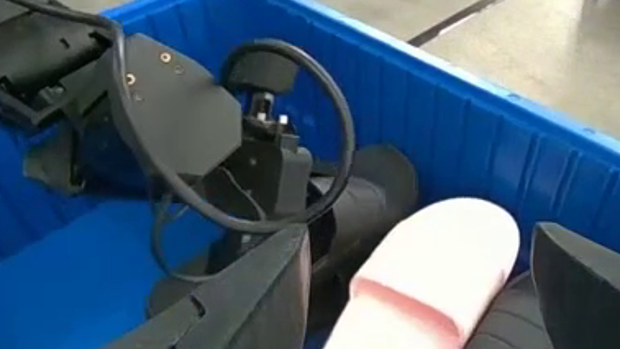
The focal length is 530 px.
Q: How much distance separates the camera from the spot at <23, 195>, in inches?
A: The depth is 23 inches.
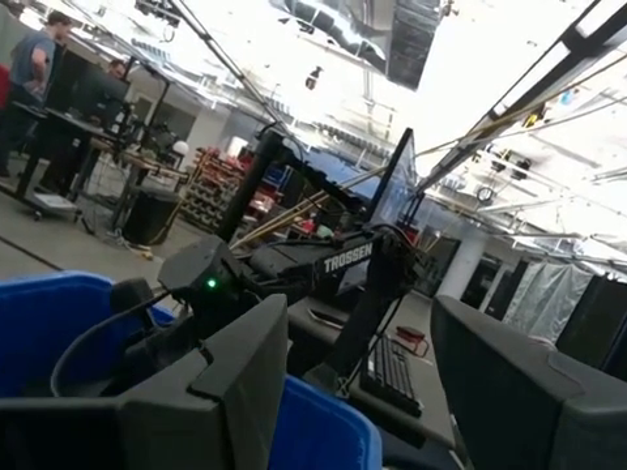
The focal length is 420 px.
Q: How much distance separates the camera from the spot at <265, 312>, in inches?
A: The depth is 4 inches.
